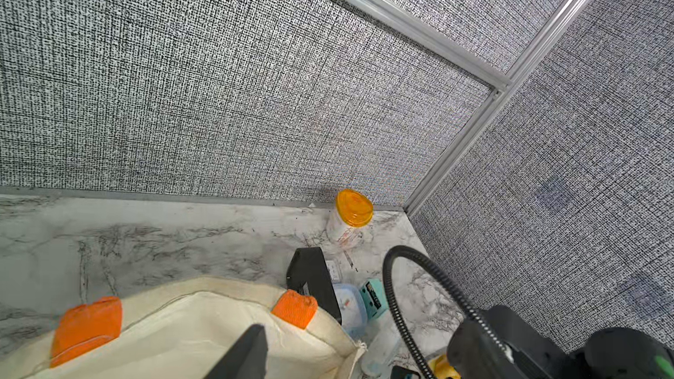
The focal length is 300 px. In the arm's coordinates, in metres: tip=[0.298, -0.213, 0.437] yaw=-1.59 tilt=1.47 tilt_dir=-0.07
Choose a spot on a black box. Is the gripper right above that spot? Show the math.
Black box: pixel (311, 280)
Going straight down, the gripper lands: below the image
Offset right in the image: about 0.090 m
Offset up in the image: about 0.265 m
Image right, in the arm's axes = (cos(yaw), sin(yaw)) = (cos(-1.59), sin(-1.59)) = (-0.019, -1.000)
Image up, in the arm's axes = (-sin(yaw), cos(yaw)) = (1.000, -0.019)
Move = offset right * image right + offset up * image up = 0.090 * (-0.019, -1.000) + 0.265 * (1.000, -0.019) = (0.263, -0.095) m
New position = tip + move = (0.298, -0.213) + (0.263, -0.095) = (0.561, -0.308) m
Length of the move = sqrt(0.263^2 + (-0.095)^2) = 0.280 m
Lined up (within 0.02 m)? 0.280 >= 0.02, so no
